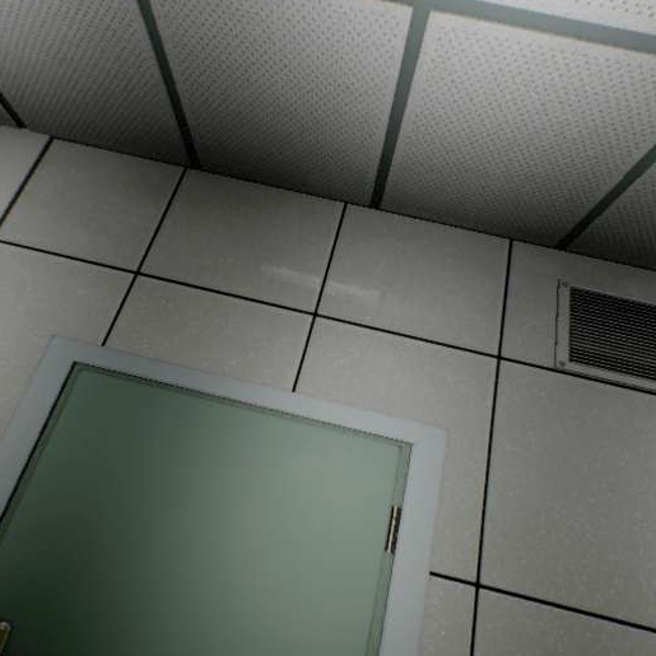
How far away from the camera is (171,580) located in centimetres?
152

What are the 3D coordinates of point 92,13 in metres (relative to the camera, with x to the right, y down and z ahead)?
(-0.91, -1.21, 1.66)

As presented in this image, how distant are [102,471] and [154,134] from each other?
1.67 meters

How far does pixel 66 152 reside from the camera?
92.1 inches

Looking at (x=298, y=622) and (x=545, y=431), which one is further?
(x=545, y=431)

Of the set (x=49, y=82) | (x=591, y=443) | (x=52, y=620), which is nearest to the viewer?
(x=52, y=620)

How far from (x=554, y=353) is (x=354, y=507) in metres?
1.22

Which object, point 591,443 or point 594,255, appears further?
point 594,255

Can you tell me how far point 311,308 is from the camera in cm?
203

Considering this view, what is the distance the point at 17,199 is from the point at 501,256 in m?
2.59

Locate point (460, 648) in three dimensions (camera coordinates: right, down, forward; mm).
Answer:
(509, 1236, 1487)

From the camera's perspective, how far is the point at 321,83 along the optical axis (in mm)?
1701

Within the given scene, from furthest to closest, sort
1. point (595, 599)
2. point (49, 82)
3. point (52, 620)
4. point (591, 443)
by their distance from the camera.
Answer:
point (49, 82) → point (591, 443) → point (595, 599) → point (52, 620)

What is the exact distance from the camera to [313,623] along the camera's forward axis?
1484 mm

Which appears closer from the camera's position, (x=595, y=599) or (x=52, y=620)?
(x=52, y=620)

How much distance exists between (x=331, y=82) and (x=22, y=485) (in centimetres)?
207

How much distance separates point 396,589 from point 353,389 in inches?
32.7

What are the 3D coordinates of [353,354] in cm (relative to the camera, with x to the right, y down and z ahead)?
(12, 13, 195)

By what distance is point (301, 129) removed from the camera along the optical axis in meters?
1.92

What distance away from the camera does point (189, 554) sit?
1.56 m

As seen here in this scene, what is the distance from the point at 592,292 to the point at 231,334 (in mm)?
1854

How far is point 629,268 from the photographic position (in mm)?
2230

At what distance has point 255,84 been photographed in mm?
1773
